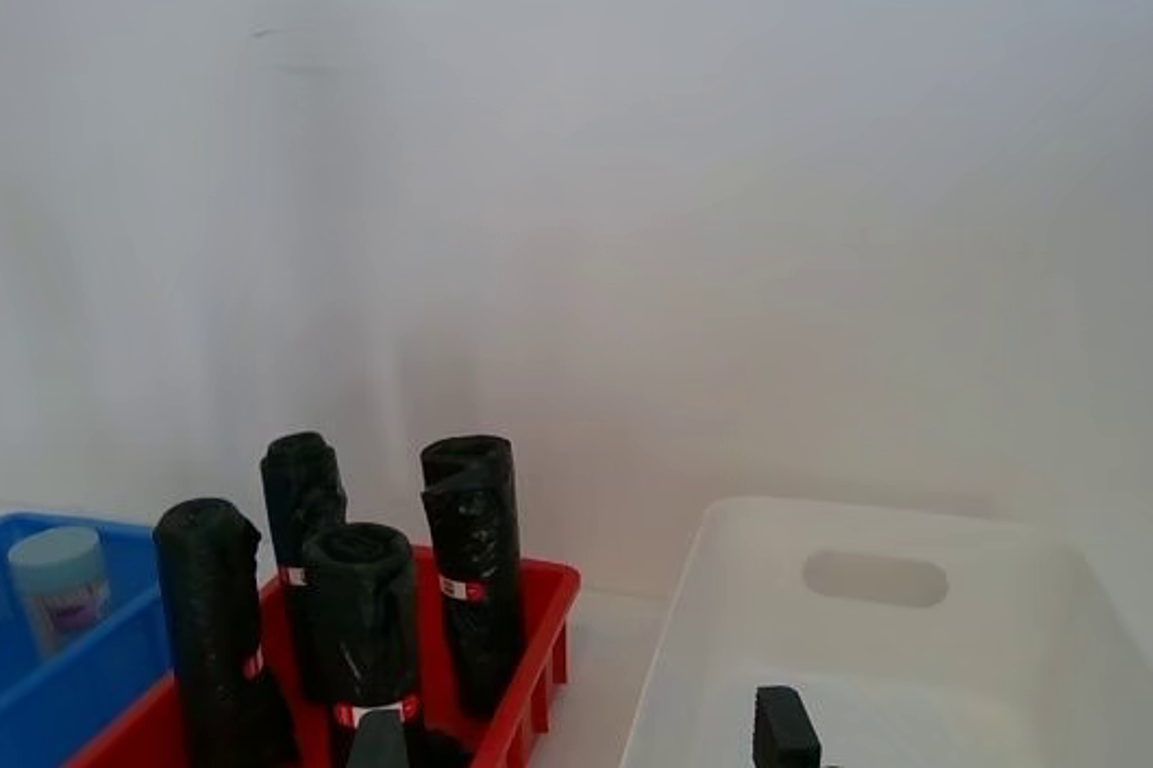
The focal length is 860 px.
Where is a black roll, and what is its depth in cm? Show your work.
Location: (238, 723)
Endpoints: (175, 666), (259, 652)
Apparent size = sqrt((259 - 175)^2 + (666 - 652)^2) = 85 px
True size: about 3.6 cm
Distance from the camera = focal length * true size / apparent size = 860 * 3.6 / 85 = 36.4 cm
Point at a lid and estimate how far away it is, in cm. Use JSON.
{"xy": [57, 560], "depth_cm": 50.4}
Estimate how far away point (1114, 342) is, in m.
0.472
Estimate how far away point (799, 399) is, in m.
0.534
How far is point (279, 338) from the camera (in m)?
0.623
